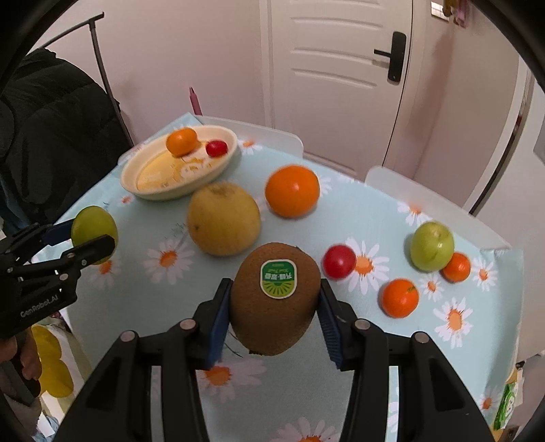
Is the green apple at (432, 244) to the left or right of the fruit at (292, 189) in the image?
right
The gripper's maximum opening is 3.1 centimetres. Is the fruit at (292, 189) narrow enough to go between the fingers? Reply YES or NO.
NO
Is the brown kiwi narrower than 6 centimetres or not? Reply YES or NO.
YES
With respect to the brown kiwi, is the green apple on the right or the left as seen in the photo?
right
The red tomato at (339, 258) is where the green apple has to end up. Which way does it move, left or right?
left
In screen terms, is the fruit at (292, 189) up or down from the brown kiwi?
up
